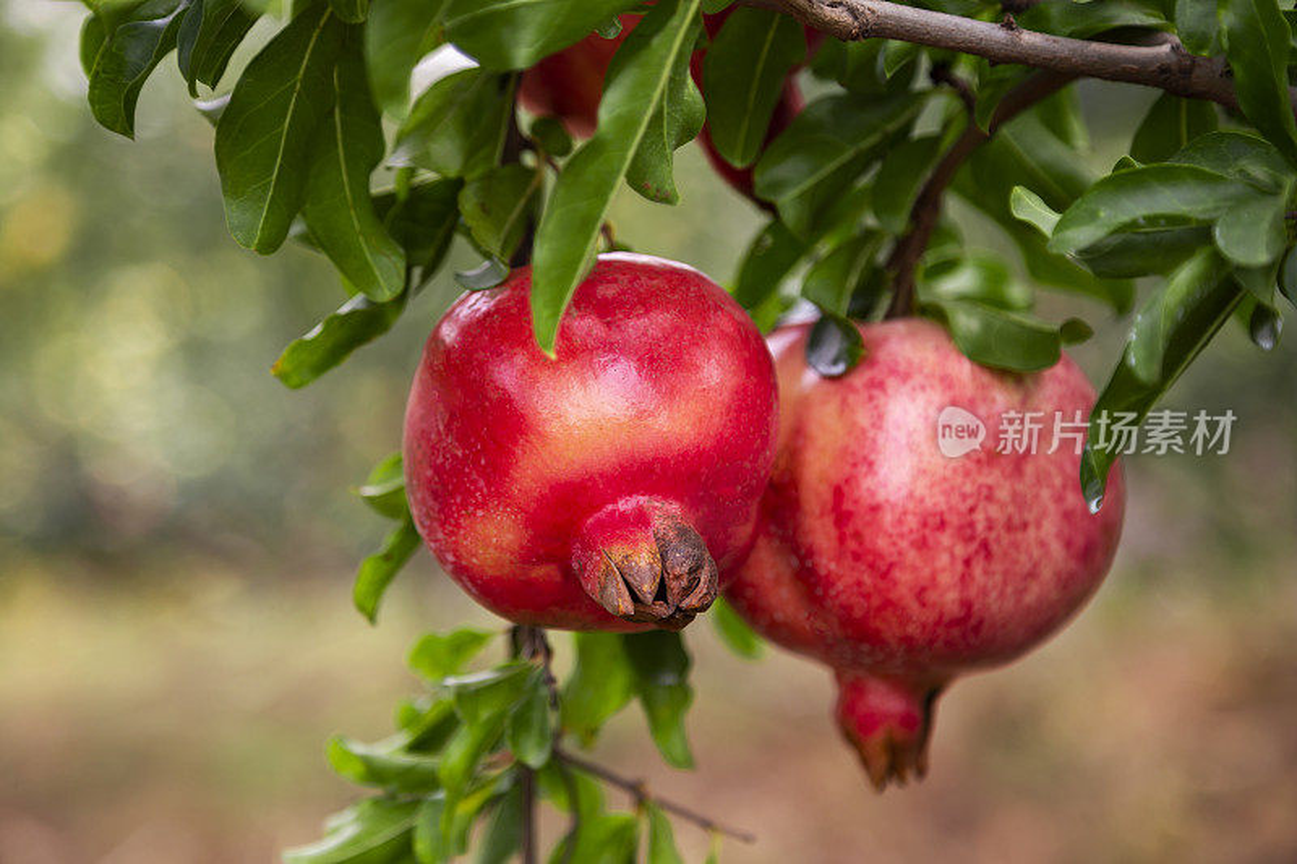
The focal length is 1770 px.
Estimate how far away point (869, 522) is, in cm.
40.3
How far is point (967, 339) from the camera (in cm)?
41.9
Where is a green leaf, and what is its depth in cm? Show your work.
Position in the image: (351, 185)
Opposite edges: (347, 39), (370, 299)
Apparent span = sqrt((370 - 347)^2 + (299 - 39)^2) = 261 px
Actual span: about 5.6 cm
Depth = focal length * actual span / apparent span = 1770 * 5.6 / 261 = 38.0 cm
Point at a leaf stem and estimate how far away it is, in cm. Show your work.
Position in the image: (647, 796)
Opposite edges: (555, 752), (754, 842)
Apparent span = sqrt((754 - 555)^2 + (842 - 752)^2) = 218 px
Actual span: about 5.9 cm
Depth = focal length * actual span / apparent span = 1770 * 5.9 / 218 = 47.9 cm
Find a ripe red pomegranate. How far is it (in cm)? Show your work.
Position in the image: (918, 530)
Opposite edges: (869, 777), (947, 336)
Apparent span = sqrt((947 - 869)^2 + (777 - 336)^2) = 448 px
Actual span: about 10.4 cm
Depth = focal length * actual span / apparent span = 1770 * 10.4 / 448 = 41.1 cm
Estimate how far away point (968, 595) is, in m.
0.404
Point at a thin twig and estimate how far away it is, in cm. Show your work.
Position in the image: (944, 179)
Opposite edges: (889, 315), (1044, 72)
Apparent span = sqrt((1044 - 889)^2 + (315 - 72)^2) = 288 px
Actual span: about 7.3 cm
Depth = focal length * actual span / apparent span = 1770 * 7.3 / 288 = 44.9 cm
